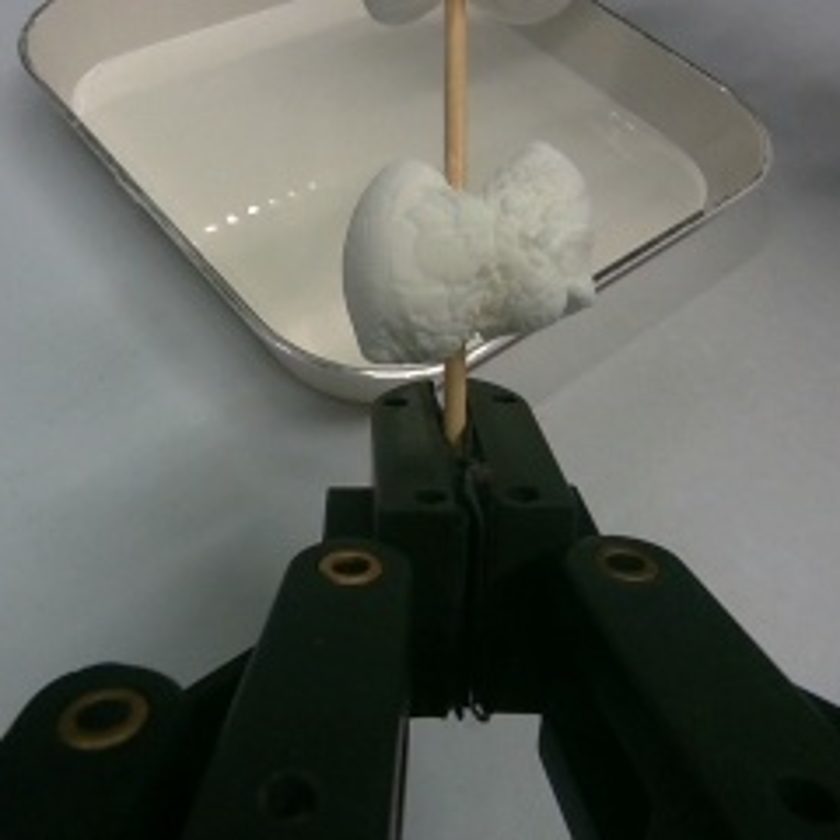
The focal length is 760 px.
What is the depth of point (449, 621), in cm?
7.7
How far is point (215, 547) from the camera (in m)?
0.137
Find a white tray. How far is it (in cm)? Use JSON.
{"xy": [243, 103], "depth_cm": 20.4}
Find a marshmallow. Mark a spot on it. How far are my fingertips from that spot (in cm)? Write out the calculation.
Where the fingertips would meet: pixel (440, 464), depth ≈ 11.2 cm
Marshmallow: pixel (467, 264), depth ≈ 9.0 cm
Ahead = object depth - fingertip depth = 9.0 - 11.2 = -2.2 cm
Right of the fingertips ≈ 0.1 cm
Down from the fingertips ≈ -2.5 cm
Distance = sqrt(ahead^2 + right^2 + down^2) = sqrt((-2.2)^2 + 0.1^2 + (-2.5)^2) = 3.3 cm
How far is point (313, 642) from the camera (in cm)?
6.2
